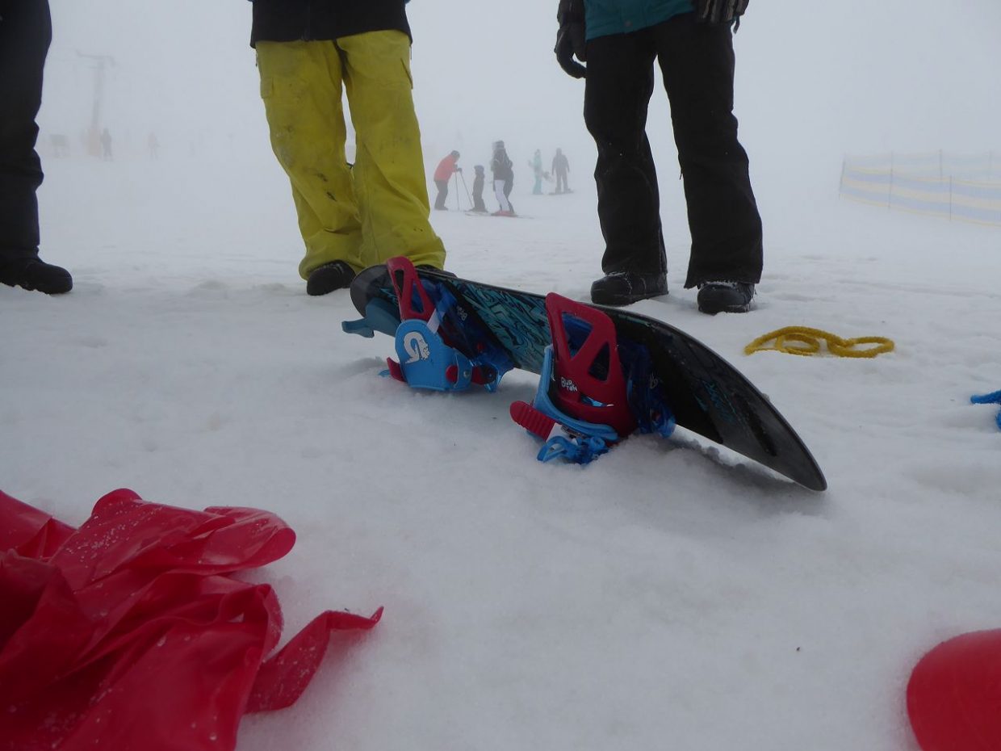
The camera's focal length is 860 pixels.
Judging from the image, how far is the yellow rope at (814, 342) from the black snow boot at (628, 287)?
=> 0.7 meters
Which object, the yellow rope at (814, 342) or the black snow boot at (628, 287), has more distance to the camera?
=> The black snow boot
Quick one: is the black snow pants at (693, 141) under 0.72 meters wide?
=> Yes
